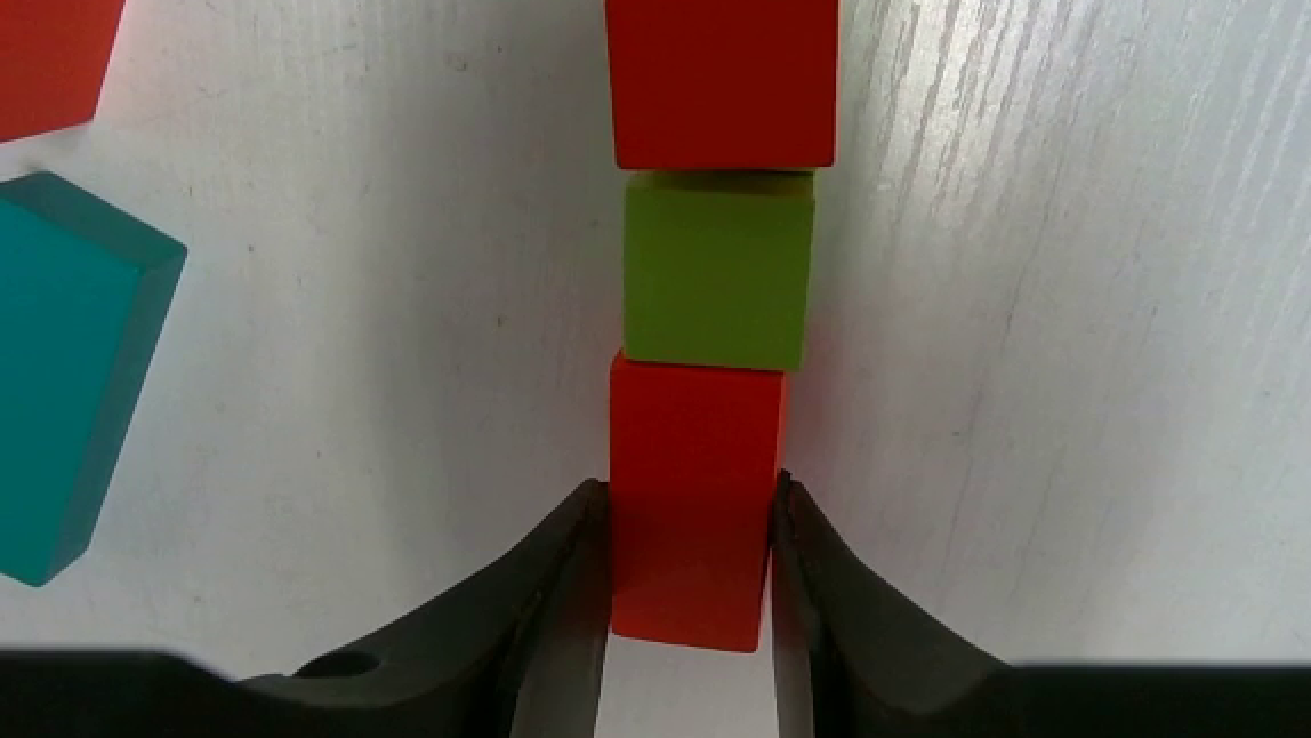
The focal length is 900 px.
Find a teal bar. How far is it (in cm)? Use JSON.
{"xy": [87, 273], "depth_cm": 13.9}
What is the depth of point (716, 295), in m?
0.120
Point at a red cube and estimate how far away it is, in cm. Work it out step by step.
Location: (718, 10)
Endpoints: (610, 49), (836, 43)
Size in the image = √((836 − 610)² + (49 − 43)²) = 226 px
True size ≈ 2.4 cm
Distance = focal length × true size ÷ size in the image = 900 × 2.4 ÷ 226 = 9.6 cm
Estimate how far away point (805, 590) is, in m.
0.097
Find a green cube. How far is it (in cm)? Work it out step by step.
Location: (718, 243)
Endpoints: (624, 271), (807, 271)
Size in the image = 807 − 624 = 183 px
True size ≈ 2.4 cm
Distance = focal length × true size ÷ size in the image = 900 × 2.4 ÷ 183 = 11.8 cm
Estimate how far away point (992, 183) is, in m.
0.136
